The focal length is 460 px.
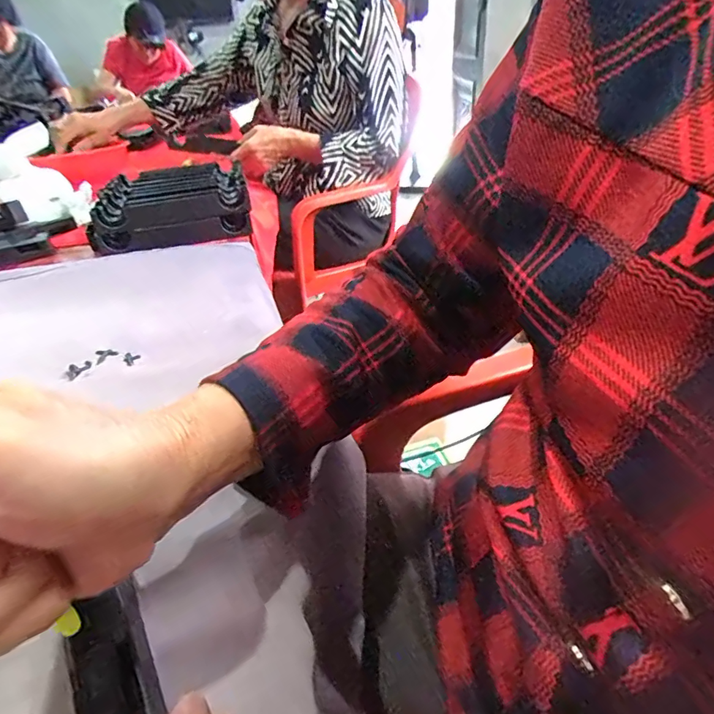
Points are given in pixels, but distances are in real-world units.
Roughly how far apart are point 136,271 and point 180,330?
13.7cm

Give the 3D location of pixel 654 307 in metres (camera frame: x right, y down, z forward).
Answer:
(0.091, -0.015, 0.141)

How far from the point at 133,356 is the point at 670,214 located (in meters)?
0.391

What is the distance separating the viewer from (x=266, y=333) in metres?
0.439

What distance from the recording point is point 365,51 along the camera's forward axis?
856 mm

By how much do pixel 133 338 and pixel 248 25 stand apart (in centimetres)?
94.1

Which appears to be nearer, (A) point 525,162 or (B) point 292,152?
(A) point 525,162

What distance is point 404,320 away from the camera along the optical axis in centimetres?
26.5

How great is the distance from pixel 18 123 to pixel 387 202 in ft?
3.075

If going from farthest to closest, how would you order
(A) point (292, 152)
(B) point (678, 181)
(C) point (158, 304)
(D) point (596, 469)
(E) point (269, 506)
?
(A) point (292, 152), (C) point (158, 304), (E) point (269, 506), (D) point (596, 469), (B) point (678, 181)

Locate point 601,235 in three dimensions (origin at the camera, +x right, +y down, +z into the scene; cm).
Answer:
(8.8, -4.4, 16.7)

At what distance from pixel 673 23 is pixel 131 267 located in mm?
521

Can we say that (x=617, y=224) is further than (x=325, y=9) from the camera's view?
No

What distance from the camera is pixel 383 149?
917 mm

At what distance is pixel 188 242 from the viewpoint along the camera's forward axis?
614 mm

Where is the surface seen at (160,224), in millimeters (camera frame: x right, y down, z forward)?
(-254, -171, 599)

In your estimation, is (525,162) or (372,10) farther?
(372,10)

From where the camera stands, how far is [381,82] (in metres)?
0.871

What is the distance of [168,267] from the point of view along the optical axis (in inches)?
21.48

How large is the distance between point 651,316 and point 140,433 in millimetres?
171

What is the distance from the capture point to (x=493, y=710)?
24.8cm

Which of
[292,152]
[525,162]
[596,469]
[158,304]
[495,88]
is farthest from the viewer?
[292,152]

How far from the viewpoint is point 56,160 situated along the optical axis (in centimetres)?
79.0
